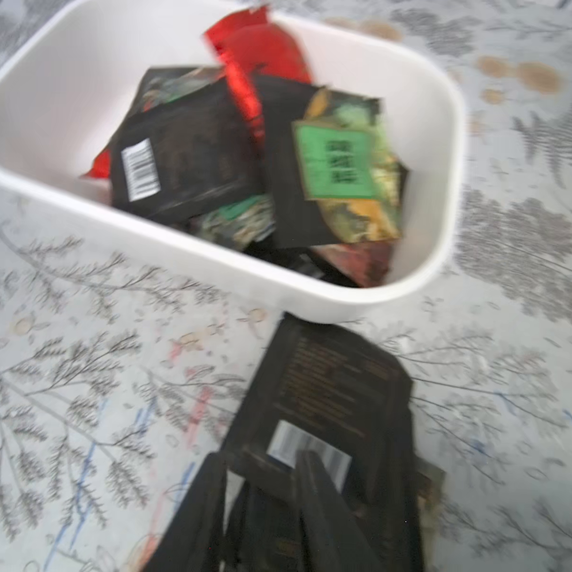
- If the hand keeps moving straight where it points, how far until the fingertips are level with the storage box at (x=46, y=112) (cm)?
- Around 15 cm.
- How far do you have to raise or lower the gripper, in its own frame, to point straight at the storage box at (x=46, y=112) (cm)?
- Up by 9 cm.
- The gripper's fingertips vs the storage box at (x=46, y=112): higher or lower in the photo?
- Lower.
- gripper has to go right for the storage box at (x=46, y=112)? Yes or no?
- No.
